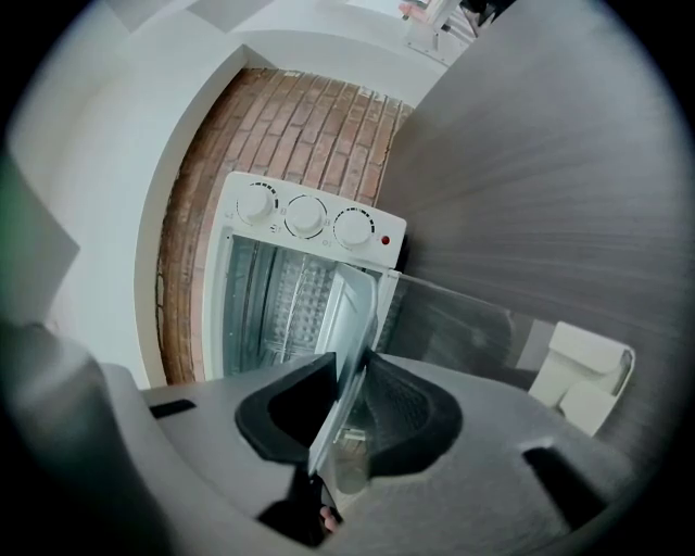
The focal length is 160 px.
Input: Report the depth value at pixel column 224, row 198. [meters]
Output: 0.163 metres.
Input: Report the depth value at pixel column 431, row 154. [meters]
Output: 0.221 metres.
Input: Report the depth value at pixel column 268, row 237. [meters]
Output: 0.184 metres.
